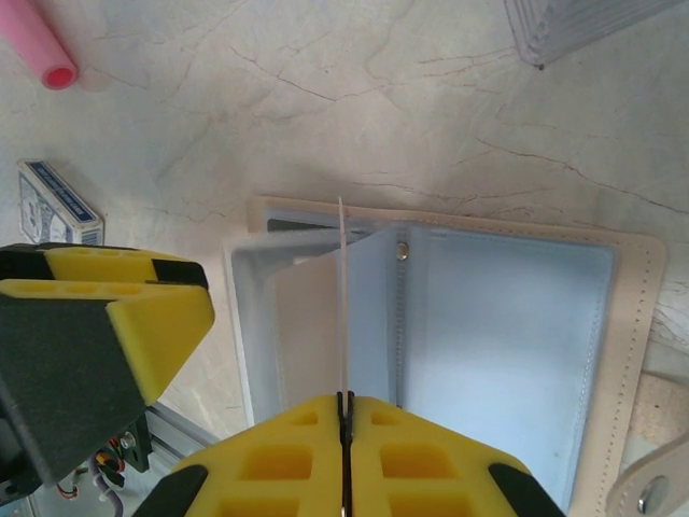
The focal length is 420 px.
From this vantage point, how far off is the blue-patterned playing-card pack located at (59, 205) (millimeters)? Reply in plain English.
The blue-patterned playing-card pack located at (59, 205) appears at a camera distance of 290 millimeters.
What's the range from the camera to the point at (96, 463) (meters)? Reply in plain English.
The z-distance from the camera to the point at (96, 463) is 0.435 meters.
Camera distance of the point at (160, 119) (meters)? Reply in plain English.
From the viewpoint of this photo, the point at (160, 119) is 0.226 meters away.
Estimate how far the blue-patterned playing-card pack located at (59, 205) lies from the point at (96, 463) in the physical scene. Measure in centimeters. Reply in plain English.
Measured in 3D, the distance from the point at (96, 463) to the blue-patterned playing-card pack located at (59, 205) is 29.4 centimeters.
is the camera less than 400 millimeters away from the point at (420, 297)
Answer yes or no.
Yes.
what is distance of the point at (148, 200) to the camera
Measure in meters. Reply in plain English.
Along the camera's viewing axis, the point at (148, 200) is 0.254 meters out.
